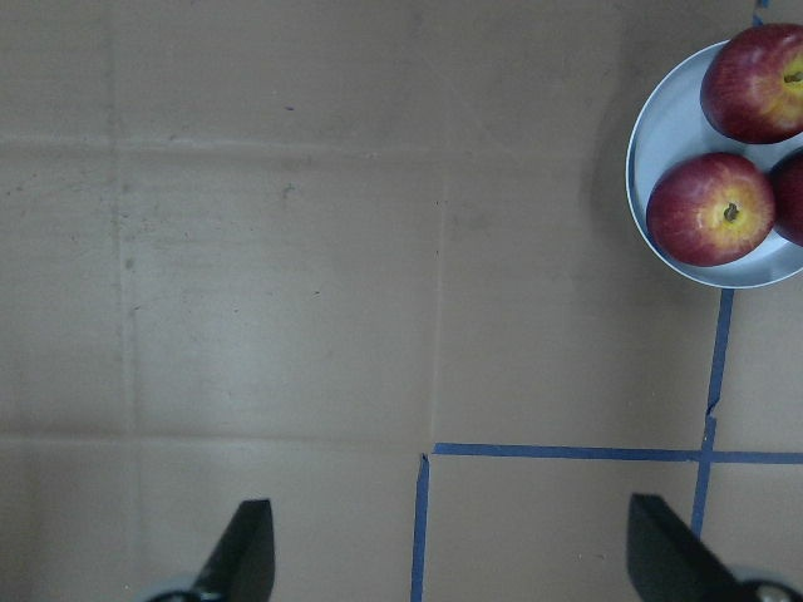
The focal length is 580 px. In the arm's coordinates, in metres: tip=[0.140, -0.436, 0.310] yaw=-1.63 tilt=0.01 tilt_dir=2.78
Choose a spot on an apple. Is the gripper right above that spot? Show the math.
Apple: pixel (750, 93)
Where the gripper would land: (421, 333)
Error right in the picture ≈ 0.215 m
Error up in the picture ≈ 0.169 m
Picture right, in the arm's axes = (cos(yaw), sin(yaw)) = (cos(-1.63), sin(-1.63)) = (-0.059, -0.998)
Picture up, in the arm's axes = (-sin(yaw), cos(yaw)) = (0.998, -0.059)
Move = error right × picture right + error up × picture up = 0.215 × (-0.059, -0.998) + 0.169 × (0.998, -0.059) = (0.156, -0.225) m
Target = tip + move = (0.140, -0.436) + (0.156, -0.225) = (0.296, -0.661) m
Distance to move = √(0.156² + (-0.225)²) = 0.274 m
Lined up (within 0.02 m)? 0.274 ≥ 0.02, so no
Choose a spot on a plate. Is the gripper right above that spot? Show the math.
Plate: pixel (673, 131)
Where the gripper would land: (421, 333)
Error right in the picture ≈ 0.193 m
Error up in the picture ≈ 0.157 m
Picture right, in the arm's axes = (cos(yaw), sin(yaw)) = (cos(-1.63), sin(-1.63)) = (-0.059, -0.998)
Picture up, in the arm's axes = (-sin(yaw), cos(yaw)) = (0.998, -0.059)
Move = error right × picture right + error up × picture up = 0.193 × (-0.059, -0.998) + 0.157 × (0.998, -0.059) = (0.145, -0.202) m
Target = tip + move = (0.140, -0.436) + (0.145, -0.202) = (0.285, -0.638) m
Distance to move = √(0.145² + (-0.202)²) = 0.249 m
Lined up (within 0.02 m)? 0.249 ≥ 0.02, so no
